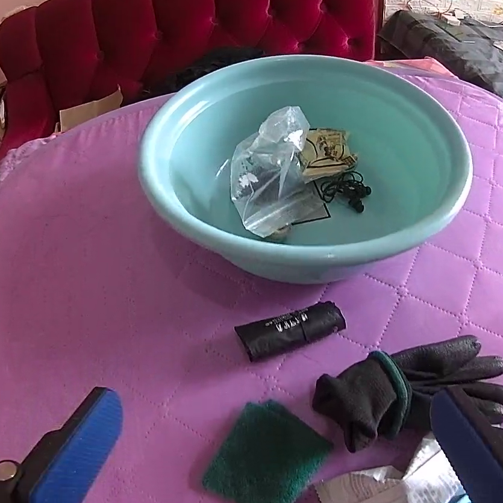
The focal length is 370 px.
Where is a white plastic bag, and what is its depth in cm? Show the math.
Location: (271, 194)
Opposite edges: (263, 122), (282, 229)
Apparent size = sqrt((282 - 263)^2 + (229 - 122)^2) = 109 px
Physical size: about 8.8 cm
Distance from the camera = focal length * physical size / apparent size = 370 * 8.8 / 109 = 29.9 cm
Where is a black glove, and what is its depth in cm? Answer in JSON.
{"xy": [382, 395], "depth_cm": 21.6}
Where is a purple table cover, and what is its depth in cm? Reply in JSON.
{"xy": [70, 292], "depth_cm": 31.1}
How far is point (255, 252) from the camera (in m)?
0.211
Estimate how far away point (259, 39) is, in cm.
98.3
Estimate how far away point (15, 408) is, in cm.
25.3
